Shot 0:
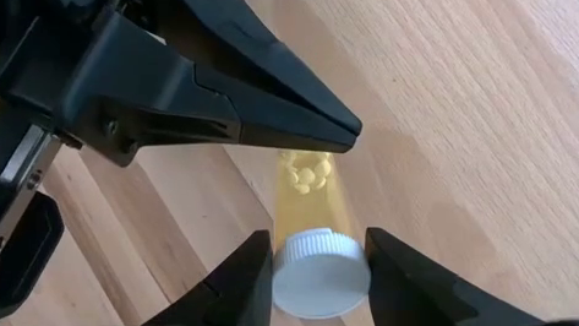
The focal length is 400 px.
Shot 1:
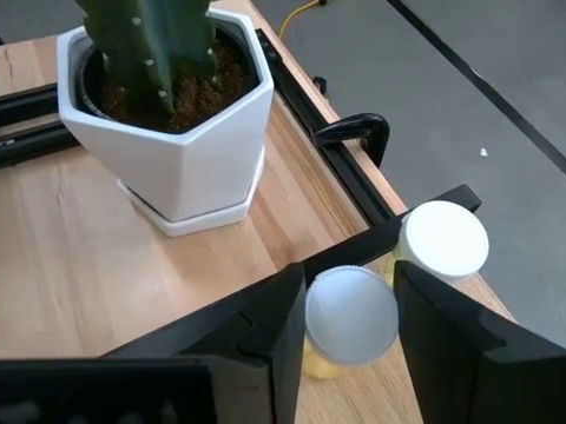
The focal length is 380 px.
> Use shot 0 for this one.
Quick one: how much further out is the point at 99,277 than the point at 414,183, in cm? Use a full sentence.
The point at 99,277 is more remote from the camera than the point at 414,183 by 15 centimetres.
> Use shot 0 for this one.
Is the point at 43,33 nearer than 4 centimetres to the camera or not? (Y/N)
N.
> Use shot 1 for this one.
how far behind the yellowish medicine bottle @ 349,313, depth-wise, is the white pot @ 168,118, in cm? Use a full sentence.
The white pot @ 168,118 sits deeper in the scene than the yellowish medicine bottle @ 349,313, by 16 centimetres.
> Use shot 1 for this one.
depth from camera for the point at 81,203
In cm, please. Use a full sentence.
The estimated depth of the point at 81,203 from the camera is 36 centimetres.
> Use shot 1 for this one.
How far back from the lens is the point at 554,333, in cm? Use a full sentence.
Looking through the camera, the point at 554,333 is about 111 centimetres away.
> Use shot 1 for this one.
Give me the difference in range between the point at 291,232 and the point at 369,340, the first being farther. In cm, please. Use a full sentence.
Measured from the camera, the point at 291,232 sits behind the point at 369,340 by 25 centimetres.
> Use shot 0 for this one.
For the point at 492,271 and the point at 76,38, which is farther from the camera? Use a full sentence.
From the camera's viewpoint, the farther of the point at 492,271 and the point at 76,38 is the point at 492,271.
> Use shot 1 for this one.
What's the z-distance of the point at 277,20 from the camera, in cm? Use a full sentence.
The camera depth at the point at 277,20 is 188 centimetres.
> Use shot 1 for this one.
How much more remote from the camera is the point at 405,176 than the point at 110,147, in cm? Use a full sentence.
Seen from the camera, the point at 405,176 lies further off than the point at 110,147 by about 116 centimetres.
